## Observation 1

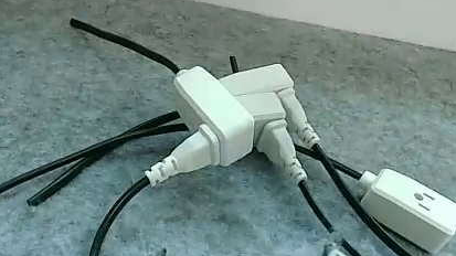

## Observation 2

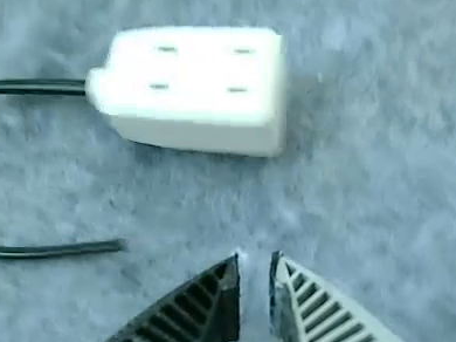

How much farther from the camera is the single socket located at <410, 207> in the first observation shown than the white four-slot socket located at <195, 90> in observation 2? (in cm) 12.0 cm.
